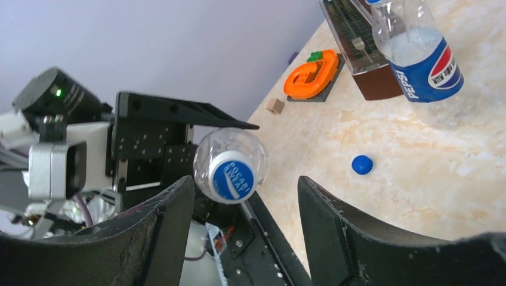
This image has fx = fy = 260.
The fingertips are 27.1 centimetres off the tabletop.
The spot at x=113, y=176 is 31.2 centimetres above the tabletop.
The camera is 35.3 centimetres above the tabletop.
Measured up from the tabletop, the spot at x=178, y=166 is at 25.8 centimetres.
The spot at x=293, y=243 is 0.0 centimetres above the tabletop.
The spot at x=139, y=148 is 30.6 centimetres above the tabletop.
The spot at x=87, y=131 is 34.9 centimetres above the tabletop.
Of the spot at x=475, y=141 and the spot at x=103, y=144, the spot at x=475, y=141 is lower.
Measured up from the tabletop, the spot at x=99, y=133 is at 34.1 centimetres.
